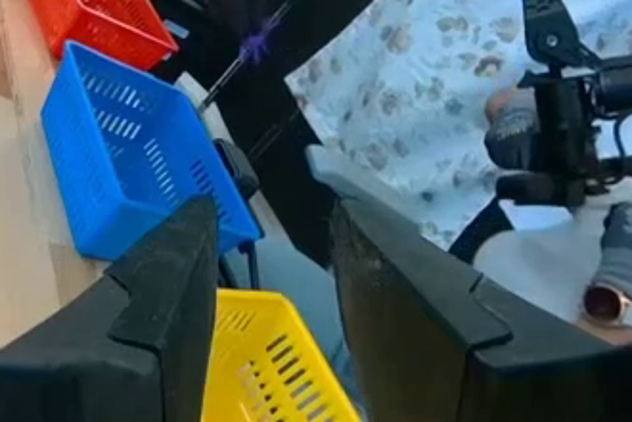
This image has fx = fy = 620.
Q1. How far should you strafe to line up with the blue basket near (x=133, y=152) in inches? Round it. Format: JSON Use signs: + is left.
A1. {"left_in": 3}

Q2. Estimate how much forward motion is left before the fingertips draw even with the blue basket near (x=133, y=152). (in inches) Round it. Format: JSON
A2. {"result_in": 14}

